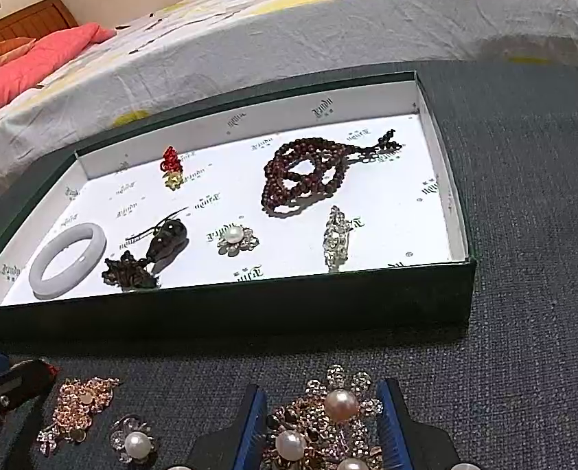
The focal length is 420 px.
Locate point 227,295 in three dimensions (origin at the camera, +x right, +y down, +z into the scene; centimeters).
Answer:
(-2.4, 2.3, 16.2)

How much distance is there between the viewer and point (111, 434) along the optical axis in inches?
6.29

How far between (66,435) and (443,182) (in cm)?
22.8

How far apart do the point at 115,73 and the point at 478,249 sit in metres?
0.613

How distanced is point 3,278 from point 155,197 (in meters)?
0.142

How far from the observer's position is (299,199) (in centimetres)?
25.4

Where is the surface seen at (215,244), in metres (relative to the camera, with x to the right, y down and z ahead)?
(-0.042, 0.005, 0.241)

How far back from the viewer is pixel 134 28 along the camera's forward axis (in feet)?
4.702

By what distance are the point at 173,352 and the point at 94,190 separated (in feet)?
0.795

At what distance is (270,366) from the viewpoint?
167 millimetres

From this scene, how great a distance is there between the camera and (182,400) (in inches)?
6.50

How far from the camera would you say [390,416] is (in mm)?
92

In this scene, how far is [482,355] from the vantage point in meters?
0.143

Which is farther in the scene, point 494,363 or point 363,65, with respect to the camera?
point 363,65

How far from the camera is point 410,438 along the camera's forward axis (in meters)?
0.081

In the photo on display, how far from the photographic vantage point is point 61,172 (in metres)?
0.360

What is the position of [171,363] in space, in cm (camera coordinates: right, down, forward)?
(-5.5, 5.8, 18.3)

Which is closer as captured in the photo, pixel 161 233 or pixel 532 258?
pixel 532 258

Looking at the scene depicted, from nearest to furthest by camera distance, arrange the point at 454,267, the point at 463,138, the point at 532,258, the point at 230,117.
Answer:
1. the point at 454,267
2. the point at 532,258
3. the point at 463,138
4. the point at 230,117

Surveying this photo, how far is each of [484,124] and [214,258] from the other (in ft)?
0.696

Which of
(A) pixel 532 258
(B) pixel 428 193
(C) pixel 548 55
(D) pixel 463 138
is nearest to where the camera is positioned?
(A) pixel 532 258

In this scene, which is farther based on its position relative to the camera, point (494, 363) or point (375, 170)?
point (375, 170)
